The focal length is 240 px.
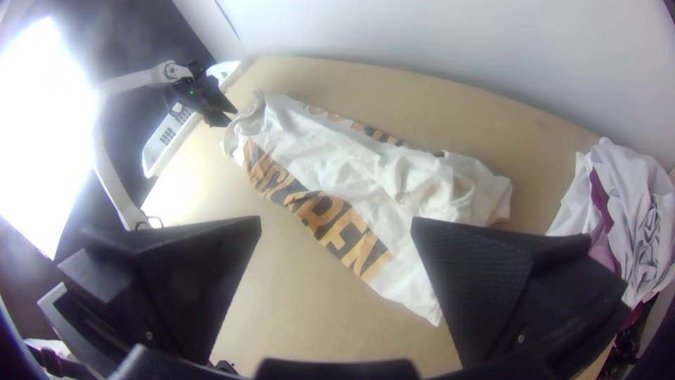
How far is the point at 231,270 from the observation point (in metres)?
0.077

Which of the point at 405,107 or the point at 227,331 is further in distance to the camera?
the point at 405,107

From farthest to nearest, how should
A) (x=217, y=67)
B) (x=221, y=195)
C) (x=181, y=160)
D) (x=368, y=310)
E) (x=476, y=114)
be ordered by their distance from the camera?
(x=217, y=67), (x=181, y=160), (x=221, y=195), (x=476, y=114), (x=368, y=310)

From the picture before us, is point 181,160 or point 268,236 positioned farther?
point 181,160

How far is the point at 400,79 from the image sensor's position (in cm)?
51.7

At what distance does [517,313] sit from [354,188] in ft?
1.094

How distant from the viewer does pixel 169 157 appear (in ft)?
2.208

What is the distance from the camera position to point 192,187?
1.821 feet

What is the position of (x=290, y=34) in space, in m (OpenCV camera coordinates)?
(-0.178, -0.477, 0.805)

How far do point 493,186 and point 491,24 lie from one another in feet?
1.110

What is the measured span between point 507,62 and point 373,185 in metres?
0.420

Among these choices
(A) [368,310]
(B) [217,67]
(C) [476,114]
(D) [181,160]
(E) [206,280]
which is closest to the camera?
(E) [206,280]

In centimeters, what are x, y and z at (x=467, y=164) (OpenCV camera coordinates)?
(19.9, 0.4, 33.3)

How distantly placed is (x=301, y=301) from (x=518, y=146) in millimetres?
452

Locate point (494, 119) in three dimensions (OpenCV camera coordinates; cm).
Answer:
(29.9, -7.9, 38.7)

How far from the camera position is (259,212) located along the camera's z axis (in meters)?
0.446

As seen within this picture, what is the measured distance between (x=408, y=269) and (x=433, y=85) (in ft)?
1.248

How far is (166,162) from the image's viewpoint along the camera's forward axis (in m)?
0.669

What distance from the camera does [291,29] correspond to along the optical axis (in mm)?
781

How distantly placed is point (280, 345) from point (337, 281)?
0.149 metres

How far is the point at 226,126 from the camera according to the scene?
587 millimetres

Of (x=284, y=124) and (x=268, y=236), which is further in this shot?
(x=284, y=124)

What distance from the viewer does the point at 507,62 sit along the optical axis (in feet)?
1.352
